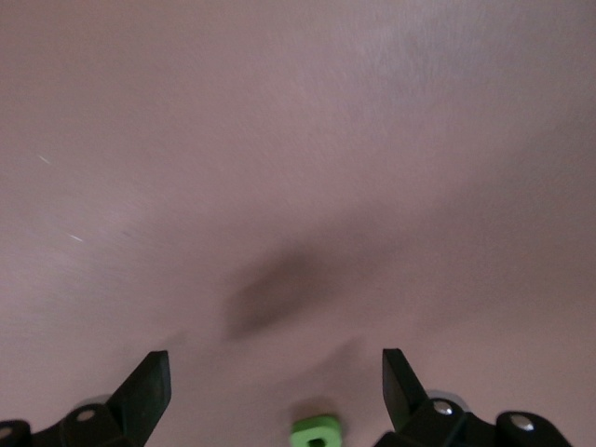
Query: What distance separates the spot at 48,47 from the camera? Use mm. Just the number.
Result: 162
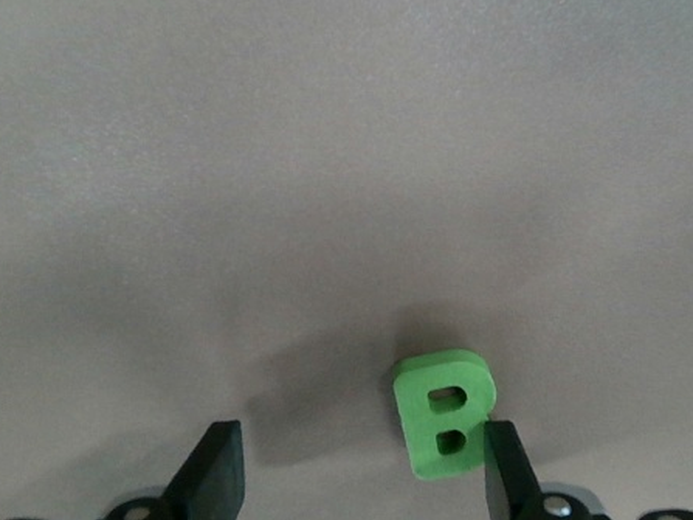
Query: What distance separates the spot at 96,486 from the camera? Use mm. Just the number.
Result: 181
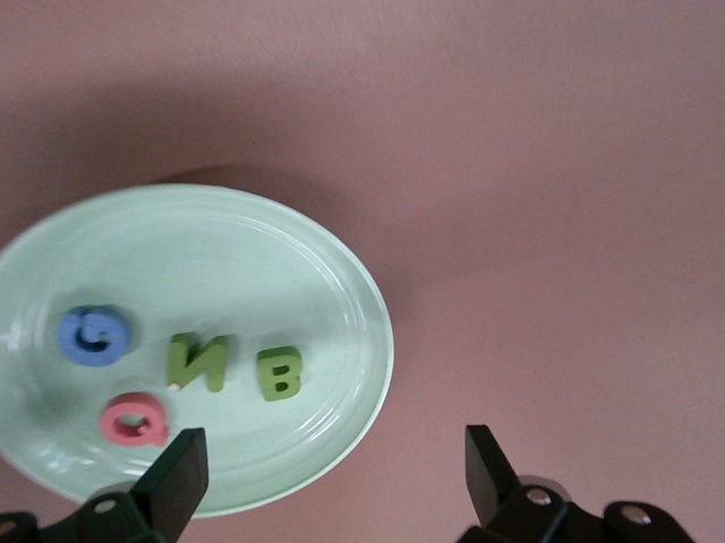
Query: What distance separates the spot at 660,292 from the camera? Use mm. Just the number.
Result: 296
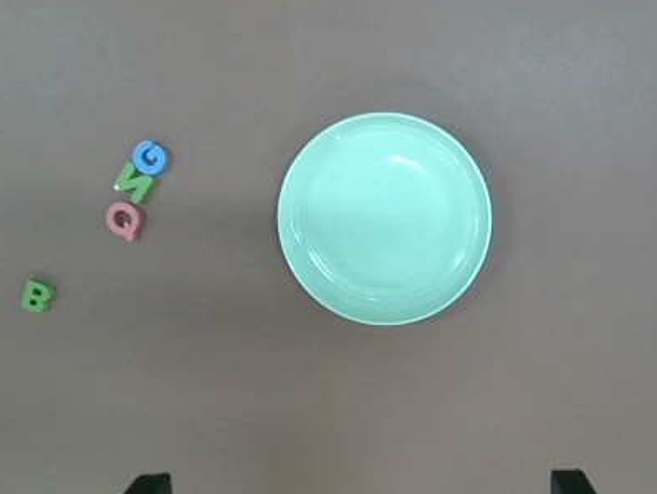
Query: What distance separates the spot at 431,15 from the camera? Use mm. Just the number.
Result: 579
